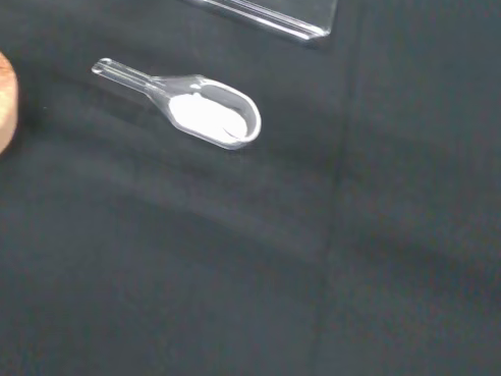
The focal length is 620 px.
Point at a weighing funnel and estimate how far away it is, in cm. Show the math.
Pixel: (190, 102)
Endpoints: (97, 62), (260, 132)
Span in the image = sqrt((260 - 97)^2 + (132 - 62)^2) = 177 px
True span ≈ 11.0 cm
Distance = focal length * true span / span in the image = 620 * 11.0 / 177 = 38.5 cm
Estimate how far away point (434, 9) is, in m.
0.489
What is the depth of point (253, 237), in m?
0.354
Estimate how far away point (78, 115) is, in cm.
36.7
